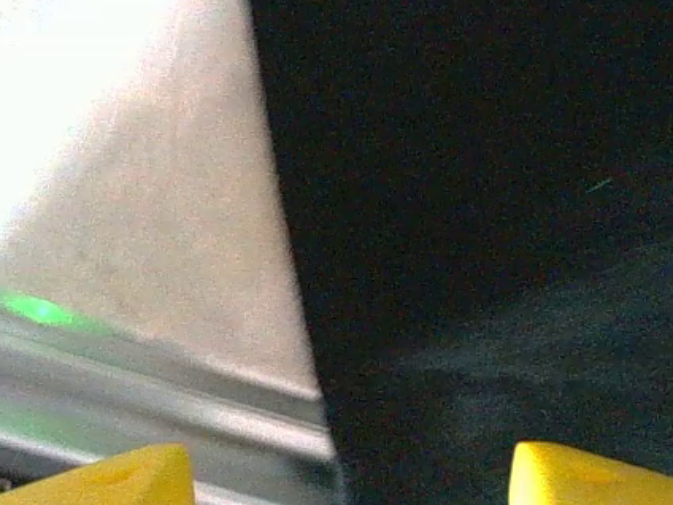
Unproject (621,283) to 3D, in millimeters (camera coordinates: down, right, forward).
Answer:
(6, 52, 112)

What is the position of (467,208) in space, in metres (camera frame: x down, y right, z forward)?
(-0.008, 0.023, 0.107)

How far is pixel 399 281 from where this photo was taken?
4.45 inches

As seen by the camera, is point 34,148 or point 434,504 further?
point 434,504

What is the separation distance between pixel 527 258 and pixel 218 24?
2.57 inches

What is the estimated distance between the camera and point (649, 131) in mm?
100

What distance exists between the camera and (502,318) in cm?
11.6

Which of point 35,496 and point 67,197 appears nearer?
point 35,496

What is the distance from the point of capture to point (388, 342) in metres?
0.119

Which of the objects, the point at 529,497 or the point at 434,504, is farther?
the point at 434,504

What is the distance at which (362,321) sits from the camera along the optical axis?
118 mm

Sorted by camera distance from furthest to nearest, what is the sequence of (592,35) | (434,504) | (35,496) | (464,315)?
(434,504)
(464,315)
(592,35)
(35,496)

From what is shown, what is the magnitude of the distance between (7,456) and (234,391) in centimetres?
5.6

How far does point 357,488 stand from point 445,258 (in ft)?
0.191

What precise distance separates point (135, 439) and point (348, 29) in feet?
0.313

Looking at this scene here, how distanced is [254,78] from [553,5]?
0.048m

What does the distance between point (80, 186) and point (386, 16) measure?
6.0cm

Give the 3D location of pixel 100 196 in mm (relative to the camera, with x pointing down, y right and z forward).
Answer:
(-10, -41, 110)

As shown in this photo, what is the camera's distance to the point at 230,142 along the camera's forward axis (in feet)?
0.342

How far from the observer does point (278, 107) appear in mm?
101

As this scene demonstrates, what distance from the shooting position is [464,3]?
0.308ft

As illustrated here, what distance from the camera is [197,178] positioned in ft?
0.352

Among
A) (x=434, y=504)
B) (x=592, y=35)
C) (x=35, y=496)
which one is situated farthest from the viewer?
(x=434, y=504)
